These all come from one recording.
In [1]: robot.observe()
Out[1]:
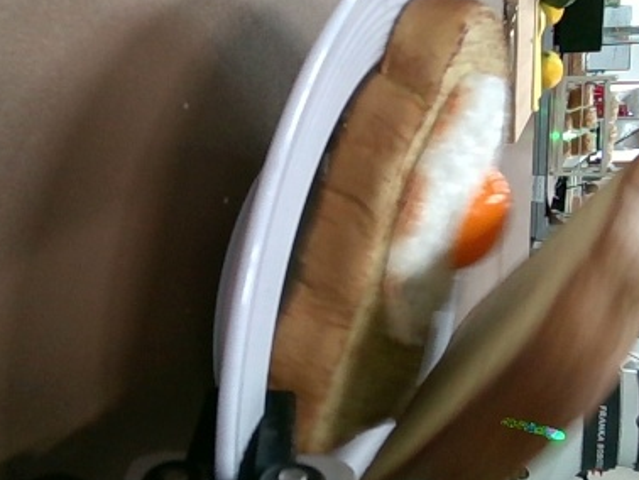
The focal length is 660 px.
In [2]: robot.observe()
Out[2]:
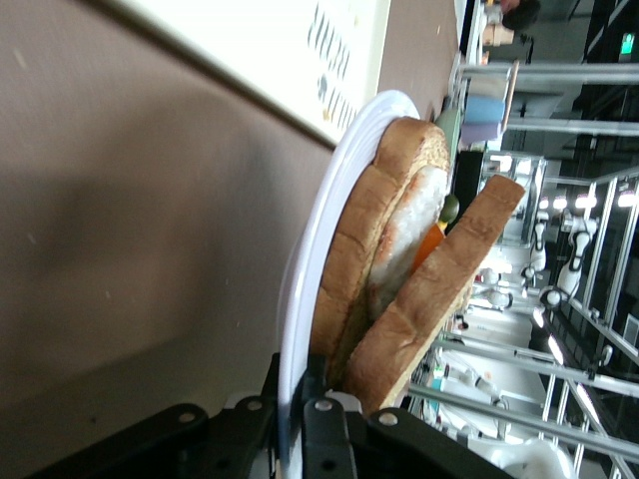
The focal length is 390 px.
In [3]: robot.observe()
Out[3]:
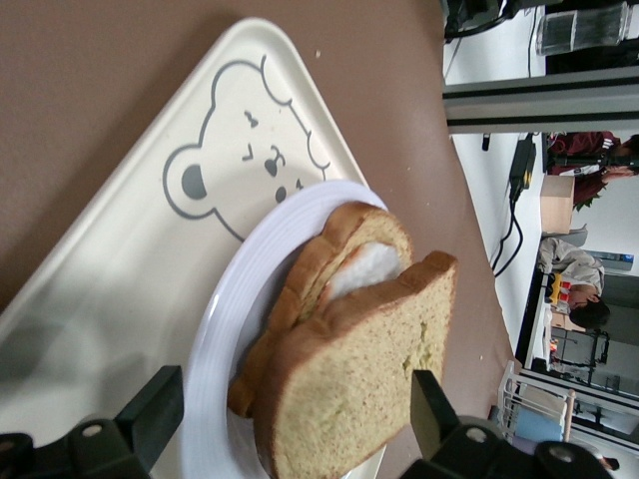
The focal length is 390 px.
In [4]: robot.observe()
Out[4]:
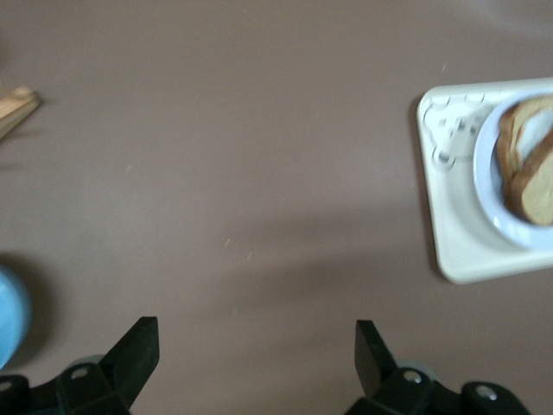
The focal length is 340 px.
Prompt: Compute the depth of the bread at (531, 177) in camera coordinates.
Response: 419 mm

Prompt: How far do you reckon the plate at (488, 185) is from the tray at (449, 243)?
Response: 95 mm

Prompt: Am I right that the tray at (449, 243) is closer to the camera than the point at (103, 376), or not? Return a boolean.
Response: false

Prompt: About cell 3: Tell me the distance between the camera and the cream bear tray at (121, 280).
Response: 163 mm

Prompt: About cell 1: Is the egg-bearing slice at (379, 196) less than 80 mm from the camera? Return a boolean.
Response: false

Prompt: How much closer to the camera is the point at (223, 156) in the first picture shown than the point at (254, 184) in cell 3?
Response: 37 mm

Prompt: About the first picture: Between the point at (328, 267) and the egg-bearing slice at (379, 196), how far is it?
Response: 22 mm

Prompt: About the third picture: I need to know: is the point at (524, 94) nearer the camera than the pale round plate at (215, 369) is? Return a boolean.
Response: false

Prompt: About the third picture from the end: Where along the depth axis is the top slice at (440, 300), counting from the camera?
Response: 154 mm

